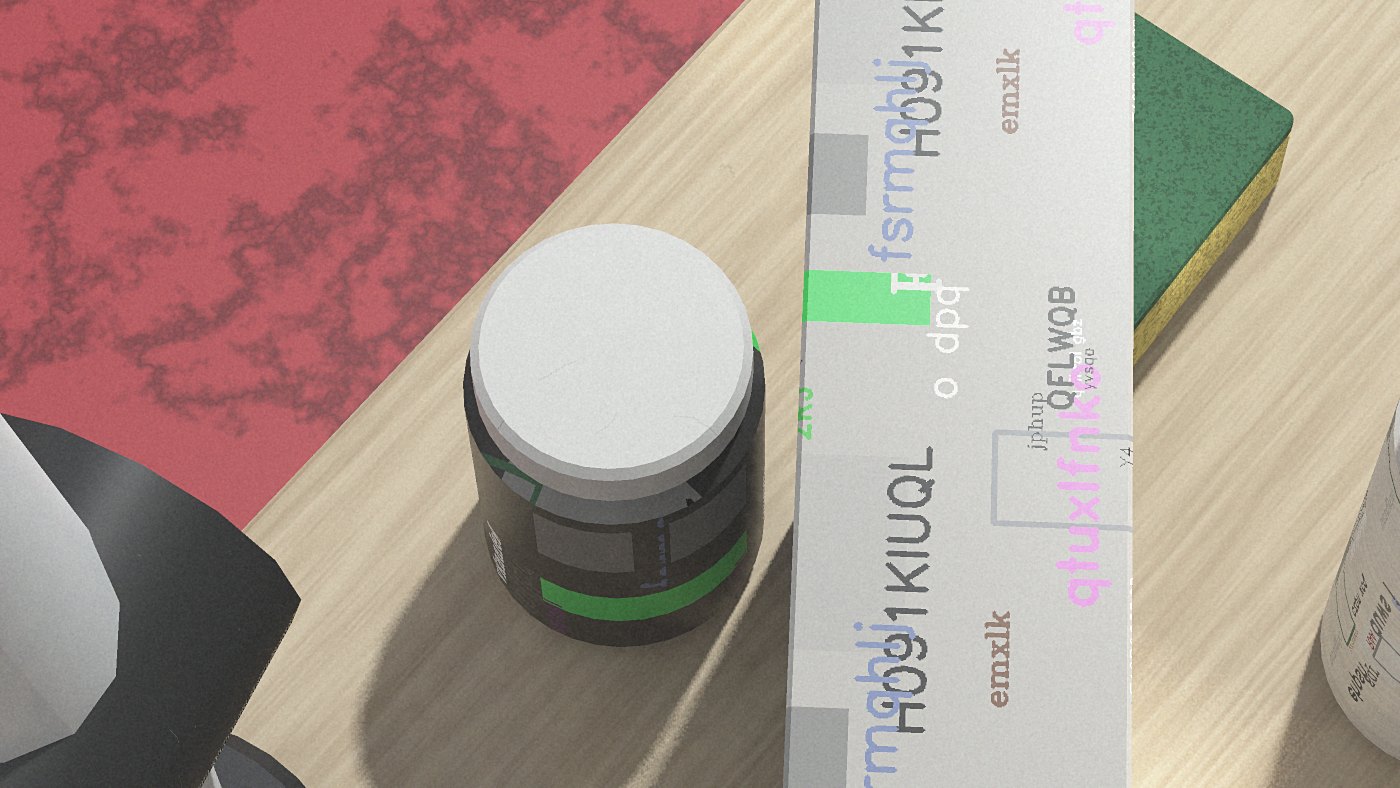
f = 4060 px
camera-to-spot at pixel (667, 318) distance - 88 cm.
the spot at pixel (611, 59) distance to camera - 170 cm.
range to the jar at (617, 434) - 87 cm.
distance camera to the spot at pixel (1001, 198) - 65 cm.
deeper object, the spot at pixel (352, 5) vs the spot at pixel (502, 413) - The spot at pixel (352, 5).
camera-to-spot at pixel (353, 463) distance - 97 cm.
the spot at pixel (388, 367) depth (from camera) - 165 cm.
